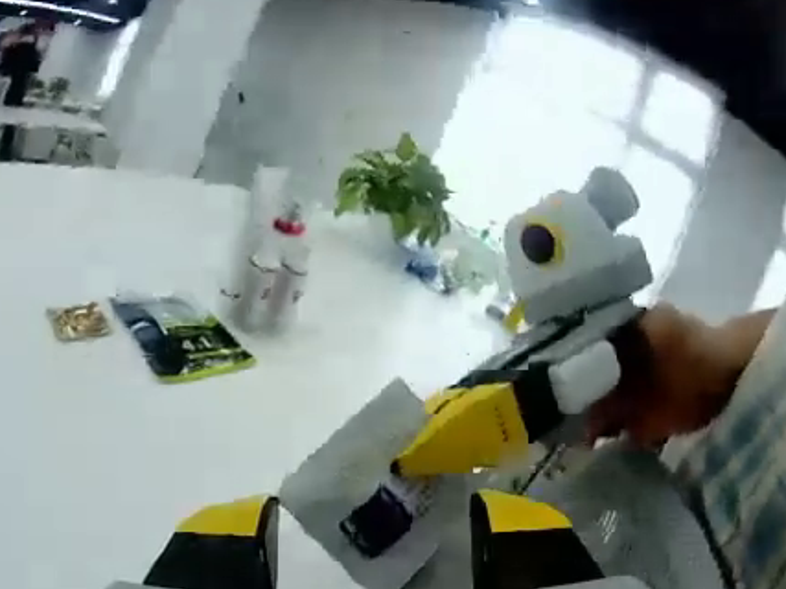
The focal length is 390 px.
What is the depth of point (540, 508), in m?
0.086
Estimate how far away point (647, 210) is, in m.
1.956
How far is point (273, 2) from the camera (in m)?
2.891
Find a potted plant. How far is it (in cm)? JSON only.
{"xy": [394, 184], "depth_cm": 109.1}
